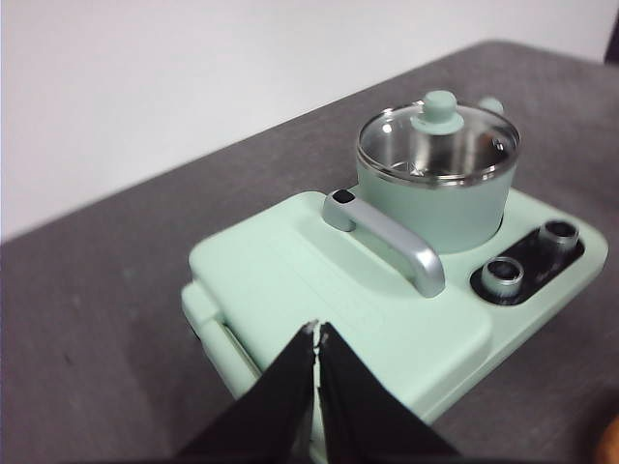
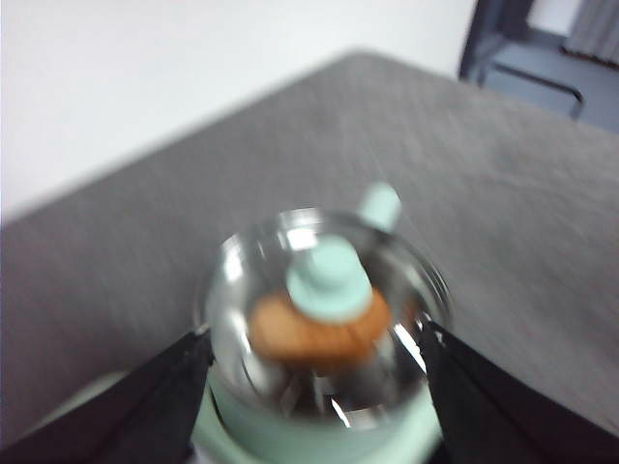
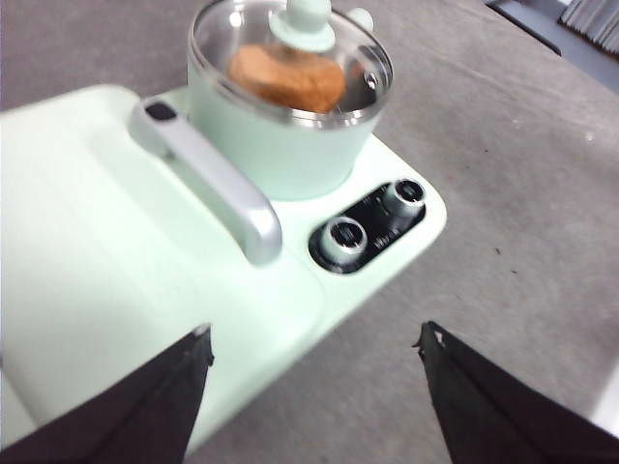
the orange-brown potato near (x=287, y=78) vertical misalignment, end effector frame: up by 6.3 centimetres
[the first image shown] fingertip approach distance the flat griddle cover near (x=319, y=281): 24.3 centimetres
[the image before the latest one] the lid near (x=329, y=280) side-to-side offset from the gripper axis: right by 0.6 centimetres
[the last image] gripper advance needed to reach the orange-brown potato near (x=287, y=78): 24.5 centimetres
